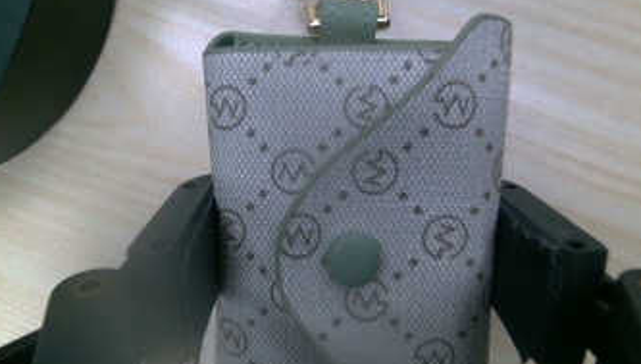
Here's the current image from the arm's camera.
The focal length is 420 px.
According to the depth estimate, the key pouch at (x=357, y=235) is 0.077 m from the camera.
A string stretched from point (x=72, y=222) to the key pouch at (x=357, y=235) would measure 0.107 m.
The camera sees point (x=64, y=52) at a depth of 0.115 m.
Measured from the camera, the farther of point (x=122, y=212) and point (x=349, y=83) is point (x=122, y=212).
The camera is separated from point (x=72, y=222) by 0.136 m.
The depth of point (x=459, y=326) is 0.081 m.
